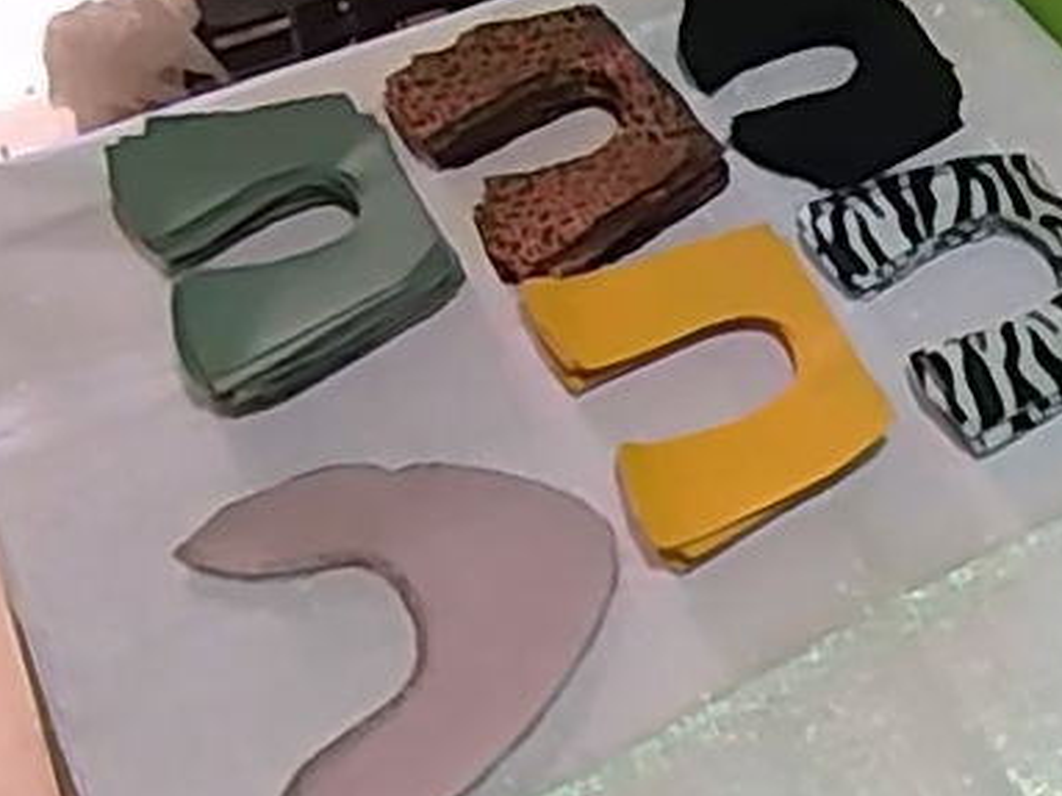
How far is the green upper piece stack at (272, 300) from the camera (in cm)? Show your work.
Edges: (173, 114), (303, 393)
Physical size ~ 14.9 cm
Apparent size = sqrt((303 - 173)**2 + (393 - 114)**2) = 308 px
Focal length ~ 1550 px
Depth = focal length * physical size / apparent size = 1550 * 14.9 / 308 = 75.0 cm
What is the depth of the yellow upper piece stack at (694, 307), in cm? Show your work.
Edges: (547, 277), (697, 565)
Physical size ~ 14.7 cm
Apparent size = sqrt((697 - 547)**2 + (565 - 277)**2) = 325 px
Depth = focal length * physical size / apparent size = 1550 * 14.7 / 325 = 70.1 cm
